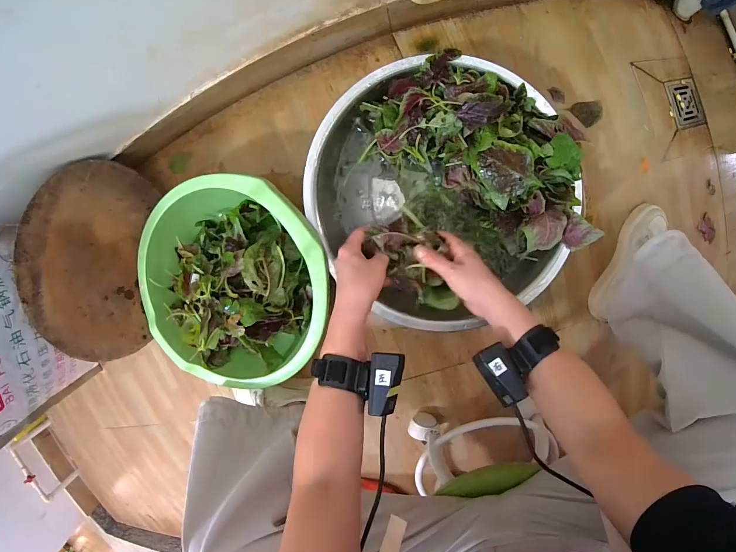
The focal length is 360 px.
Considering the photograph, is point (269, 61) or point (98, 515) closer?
point (269, 61)

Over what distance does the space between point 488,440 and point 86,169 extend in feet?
2.87

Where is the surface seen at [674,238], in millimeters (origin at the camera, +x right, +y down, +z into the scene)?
(400, -47, 343)

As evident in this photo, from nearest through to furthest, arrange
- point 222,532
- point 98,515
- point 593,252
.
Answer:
point 222,532, point 593,252, point 98,515

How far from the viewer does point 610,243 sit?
20.84 inches

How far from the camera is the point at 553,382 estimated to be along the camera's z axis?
1.087ft

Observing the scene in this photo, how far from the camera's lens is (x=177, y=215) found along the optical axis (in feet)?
1.91

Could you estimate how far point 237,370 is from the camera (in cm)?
60.5

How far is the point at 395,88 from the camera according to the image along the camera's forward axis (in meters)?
0.44

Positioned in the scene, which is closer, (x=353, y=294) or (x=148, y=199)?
(x=353, y=294)

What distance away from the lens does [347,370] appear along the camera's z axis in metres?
0.37

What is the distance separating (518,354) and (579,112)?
42.2 cm

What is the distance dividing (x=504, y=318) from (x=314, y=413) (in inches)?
9.13

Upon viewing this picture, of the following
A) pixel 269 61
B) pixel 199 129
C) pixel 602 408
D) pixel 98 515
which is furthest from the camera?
pixel 98 515

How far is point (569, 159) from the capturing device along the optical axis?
15.99 inches

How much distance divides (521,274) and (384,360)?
1.008ft

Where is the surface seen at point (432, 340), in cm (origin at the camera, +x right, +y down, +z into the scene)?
(11.2, 11.3, 61.5)

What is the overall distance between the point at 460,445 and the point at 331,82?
2.387ft

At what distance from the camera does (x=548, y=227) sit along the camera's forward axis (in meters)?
0.40

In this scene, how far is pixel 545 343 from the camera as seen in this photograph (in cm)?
35.0

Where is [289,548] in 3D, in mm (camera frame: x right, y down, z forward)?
(-72, 245, 251)

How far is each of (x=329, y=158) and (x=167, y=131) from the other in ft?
1.06

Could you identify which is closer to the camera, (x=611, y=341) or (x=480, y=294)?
(x=480, y=294)
